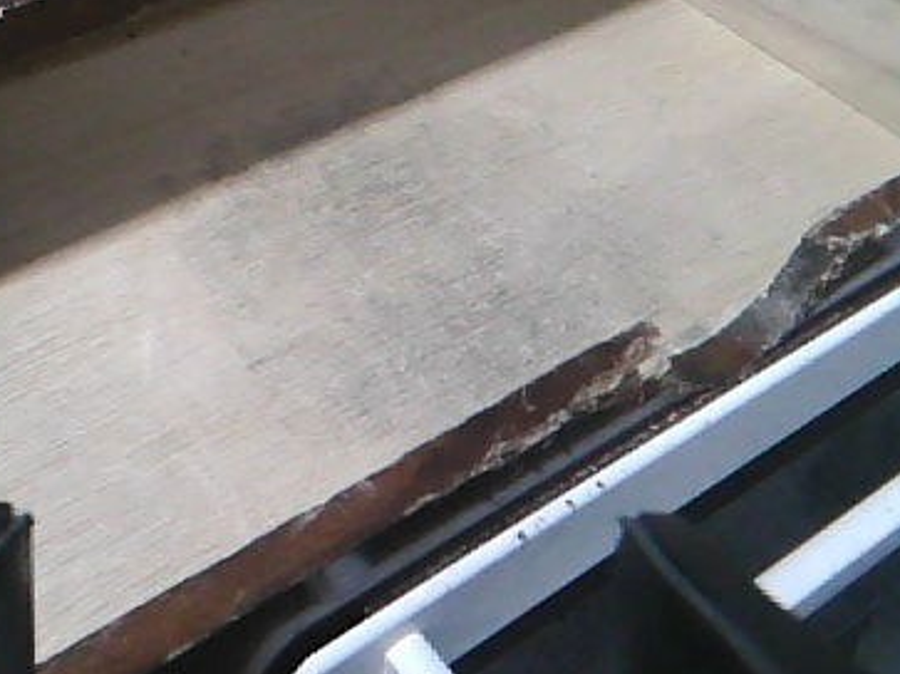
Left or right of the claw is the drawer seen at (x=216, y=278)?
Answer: left
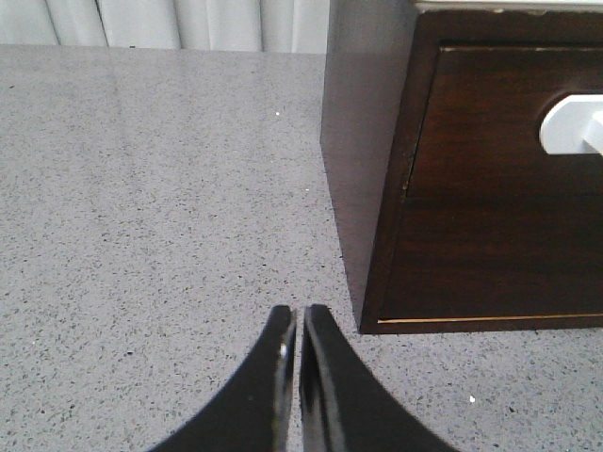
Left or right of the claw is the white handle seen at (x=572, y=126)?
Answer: right
